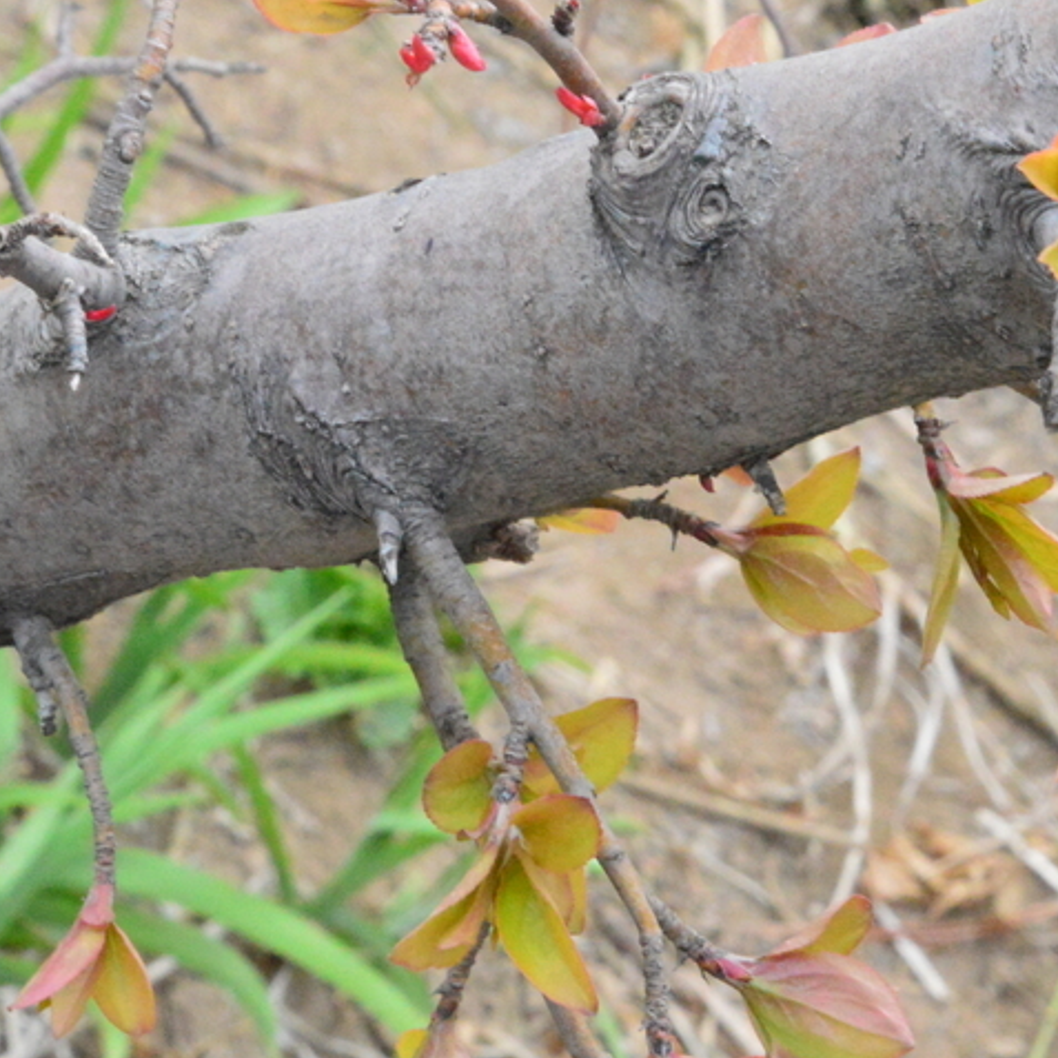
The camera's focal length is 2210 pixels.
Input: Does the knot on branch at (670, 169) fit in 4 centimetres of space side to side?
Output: Yes
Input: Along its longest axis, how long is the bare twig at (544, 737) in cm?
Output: 9.3 centimetres
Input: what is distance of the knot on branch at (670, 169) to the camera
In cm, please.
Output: 33.6 centimetres
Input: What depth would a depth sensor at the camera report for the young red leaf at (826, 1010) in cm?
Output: 35.4 centimetres
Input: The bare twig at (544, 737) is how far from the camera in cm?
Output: 33.6 centimetres
